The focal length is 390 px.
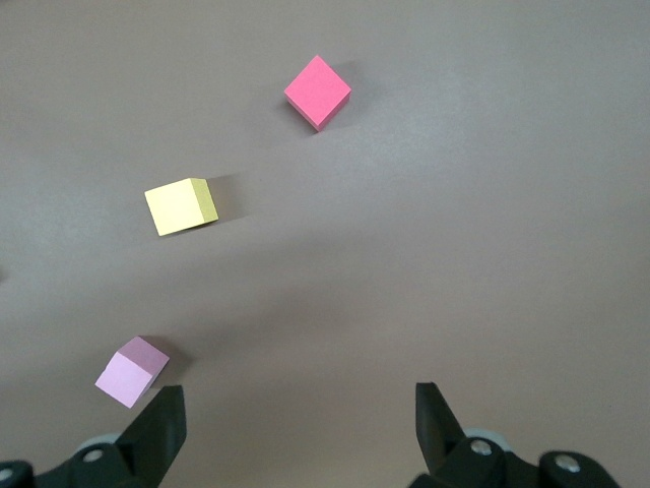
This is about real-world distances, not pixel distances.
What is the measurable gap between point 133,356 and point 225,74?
410mm

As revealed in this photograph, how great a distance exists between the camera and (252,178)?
0.551 meters

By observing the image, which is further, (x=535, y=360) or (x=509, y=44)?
(x=535, y=360)

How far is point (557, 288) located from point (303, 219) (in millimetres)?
378

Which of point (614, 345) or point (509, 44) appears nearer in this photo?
point (509, 44)

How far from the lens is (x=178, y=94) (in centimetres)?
53.6

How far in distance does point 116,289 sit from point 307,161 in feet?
1.119

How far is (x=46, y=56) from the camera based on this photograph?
533mm

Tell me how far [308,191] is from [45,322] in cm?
44.8

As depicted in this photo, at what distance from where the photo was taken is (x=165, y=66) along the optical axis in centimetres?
53.1

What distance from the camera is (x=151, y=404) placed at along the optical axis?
0.434ft

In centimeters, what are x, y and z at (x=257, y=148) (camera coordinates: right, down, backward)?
(-9.7, -13.4, -54.5)

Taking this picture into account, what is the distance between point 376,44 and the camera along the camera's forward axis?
51.9 cm

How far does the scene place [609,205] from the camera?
541 mm

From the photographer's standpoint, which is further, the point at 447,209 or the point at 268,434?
the point at 268,434

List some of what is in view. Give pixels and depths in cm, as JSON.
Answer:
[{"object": "yellow block", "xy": [183, 206], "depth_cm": 50.0}]

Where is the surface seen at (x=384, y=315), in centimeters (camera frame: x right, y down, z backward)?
(8.3, 10.2, -57.5)

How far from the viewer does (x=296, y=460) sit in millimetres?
615
